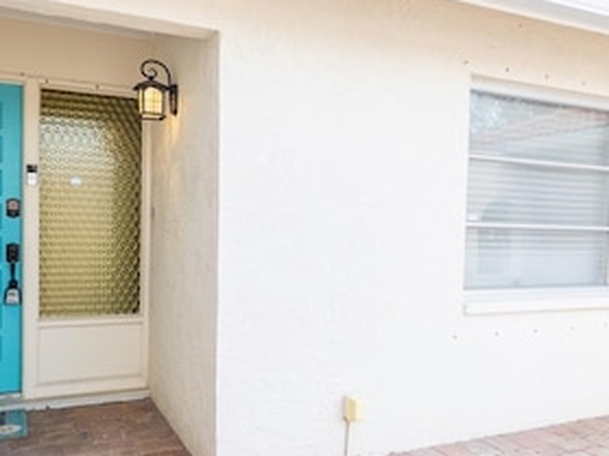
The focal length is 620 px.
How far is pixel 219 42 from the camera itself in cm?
406

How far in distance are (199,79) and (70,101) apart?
2.13 m

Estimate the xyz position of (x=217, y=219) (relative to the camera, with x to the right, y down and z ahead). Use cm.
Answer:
(-56, -5, 409)

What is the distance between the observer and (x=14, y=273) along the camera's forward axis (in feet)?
19.0

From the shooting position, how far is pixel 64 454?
464 cm

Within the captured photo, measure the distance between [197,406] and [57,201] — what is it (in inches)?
103

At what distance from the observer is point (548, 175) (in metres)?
5.50

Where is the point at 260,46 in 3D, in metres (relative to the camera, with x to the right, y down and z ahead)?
(-0.27, -1.18, 4.13)

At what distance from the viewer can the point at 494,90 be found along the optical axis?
16.6ft

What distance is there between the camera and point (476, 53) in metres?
4.81

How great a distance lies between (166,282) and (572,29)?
411 centimetres

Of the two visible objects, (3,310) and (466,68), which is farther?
(3,310)

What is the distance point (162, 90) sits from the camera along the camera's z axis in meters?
5.13

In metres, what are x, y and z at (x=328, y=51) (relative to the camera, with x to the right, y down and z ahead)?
(0.18, -1.22, 4.32)

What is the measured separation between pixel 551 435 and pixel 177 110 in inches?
162

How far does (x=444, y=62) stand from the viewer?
15.4ft

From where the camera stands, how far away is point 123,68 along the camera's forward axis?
6086 millimetres

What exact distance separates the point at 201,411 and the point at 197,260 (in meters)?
1.07

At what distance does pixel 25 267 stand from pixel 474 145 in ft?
13.7
